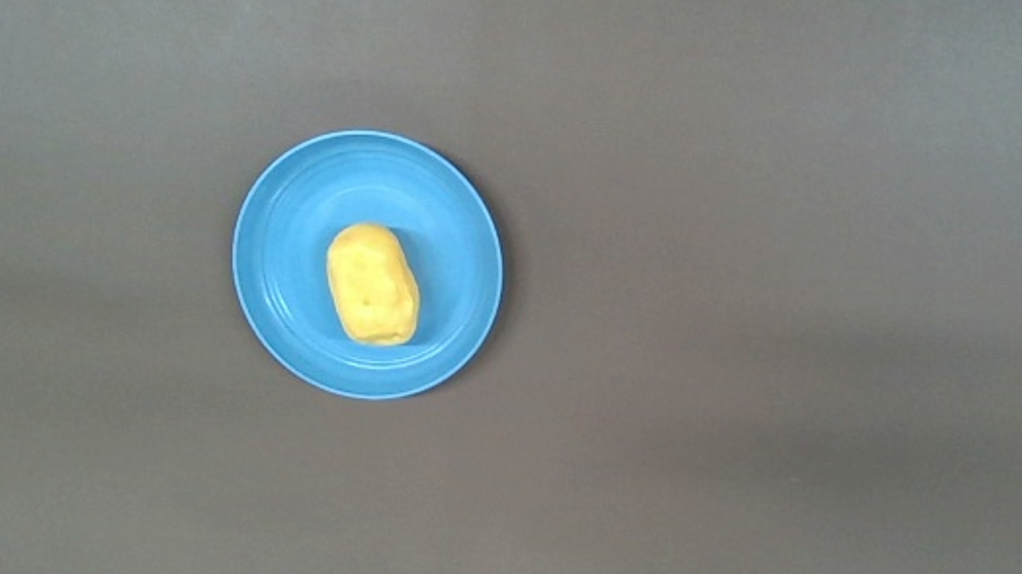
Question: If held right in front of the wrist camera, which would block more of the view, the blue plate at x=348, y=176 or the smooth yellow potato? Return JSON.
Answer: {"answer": "the blue plate"}

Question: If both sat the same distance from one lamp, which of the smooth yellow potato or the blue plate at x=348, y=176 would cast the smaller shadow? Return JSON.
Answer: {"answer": "the smooth yellow potato"}

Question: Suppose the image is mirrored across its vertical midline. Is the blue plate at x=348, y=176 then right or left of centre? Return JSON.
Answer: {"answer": "right"}

